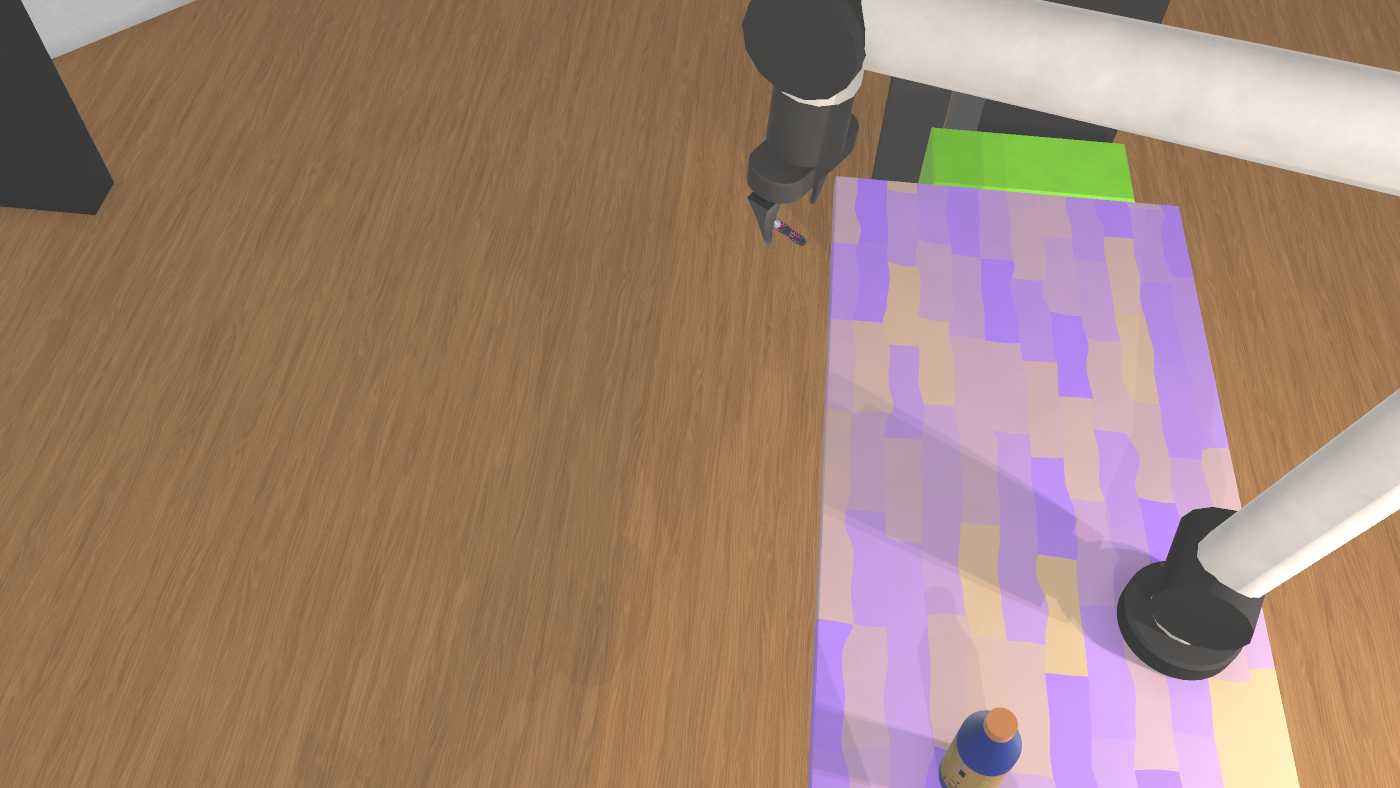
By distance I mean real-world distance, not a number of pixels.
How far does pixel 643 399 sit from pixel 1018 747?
1.281m

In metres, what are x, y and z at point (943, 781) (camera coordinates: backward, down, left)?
(-1.218, 0.406, -0.255)

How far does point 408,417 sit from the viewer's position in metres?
2.256

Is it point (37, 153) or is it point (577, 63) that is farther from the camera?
point (577, 63)

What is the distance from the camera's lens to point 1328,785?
187.6cm

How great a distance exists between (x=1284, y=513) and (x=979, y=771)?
380mm

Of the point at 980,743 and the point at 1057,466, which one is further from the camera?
the point at 1057,466

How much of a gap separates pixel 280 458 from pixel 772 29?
1.565 metres

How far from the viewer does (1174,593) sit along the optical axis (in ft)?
3.977

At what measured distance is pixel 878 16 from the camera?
918 mm

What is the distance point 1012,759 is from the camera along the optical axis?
113.0 centimetres

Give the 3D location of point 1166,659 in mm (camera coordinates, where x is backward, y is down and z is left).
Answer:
(-1286, 294, -516)

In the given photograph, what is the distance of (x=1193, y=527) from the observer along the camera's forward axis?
125.4 centimetres

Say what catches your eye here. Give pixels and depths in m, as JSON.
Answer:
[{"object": "pen", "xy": [789, 232], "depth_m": 1.190}]

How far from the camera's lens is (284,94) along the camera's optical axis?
281.0cm

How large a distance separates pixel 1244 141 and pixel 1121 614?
670 millimetres

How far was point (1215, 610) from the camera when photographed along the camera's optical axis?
119.8cm

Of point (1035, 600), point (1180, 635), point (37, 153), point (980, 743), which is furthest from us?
point (37, 153)
